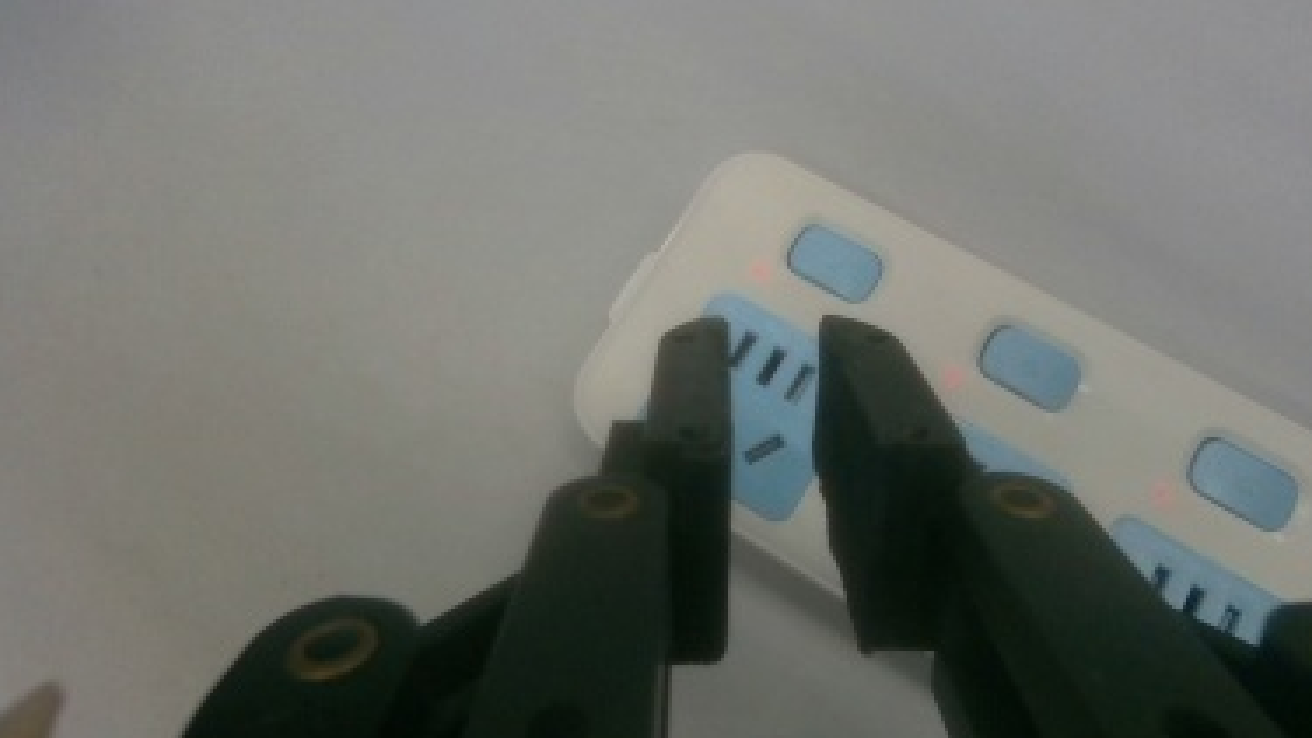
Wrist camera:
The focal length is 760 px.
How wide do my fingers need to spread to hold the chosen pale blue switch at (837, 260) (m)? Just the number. 0.012
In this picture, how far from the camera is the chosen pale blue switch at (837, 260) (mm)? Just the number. 152
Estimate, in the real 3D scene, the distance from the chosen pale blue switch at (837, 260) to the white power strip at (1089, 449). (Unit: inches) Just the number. 2.3
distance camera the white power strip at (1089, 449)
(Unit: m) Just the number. 0.140
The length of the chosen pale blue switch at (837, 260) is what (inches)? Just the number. 0.7
